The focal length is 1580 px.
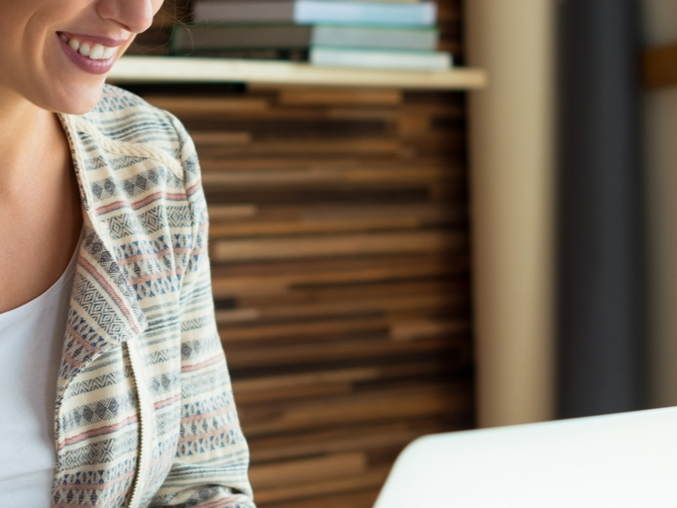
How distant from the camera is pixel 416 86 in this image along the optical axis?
9.01 ft

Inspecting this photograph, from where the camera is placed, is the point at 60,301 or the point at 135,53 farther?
the point at 135,53

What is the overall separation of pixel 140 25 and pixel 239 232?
53.3 inches

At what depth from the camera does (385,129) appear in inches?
113

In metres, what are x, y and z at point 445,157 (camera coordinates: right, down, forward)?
(0.20, -0.18, 2.94)

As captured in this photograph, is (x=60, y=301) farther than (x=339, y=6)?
No

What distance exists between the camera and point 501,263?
2762 millimetres

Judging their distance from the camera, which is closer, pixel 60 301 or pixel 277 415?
pixel 60 301

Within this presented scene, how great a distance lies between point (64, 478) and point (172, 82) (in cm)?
128

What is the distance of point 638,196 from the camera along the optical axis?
8.87 ft

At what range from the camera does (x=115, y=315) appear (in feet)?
4.48

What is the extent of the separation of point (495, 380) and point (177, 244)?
141cm

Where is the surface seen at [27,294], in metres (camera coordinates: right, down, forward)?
(-0.27, 0.04, 1.38)

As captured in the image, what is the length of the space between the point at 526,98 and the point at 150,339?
144 cm

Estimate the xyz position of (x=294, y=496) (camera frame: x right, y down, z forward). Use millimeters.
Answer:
(-78, 428, 2802)

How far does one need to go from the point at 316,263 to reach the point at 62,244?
1382mm

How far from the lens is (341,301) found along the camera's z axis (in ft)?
9.31

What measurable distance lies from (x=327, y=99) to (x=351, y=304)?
373mm

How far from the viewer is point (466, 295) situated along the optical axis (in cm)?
300

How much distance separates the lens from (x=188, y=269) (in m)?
1.47

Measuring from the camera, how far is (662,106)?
2.74m
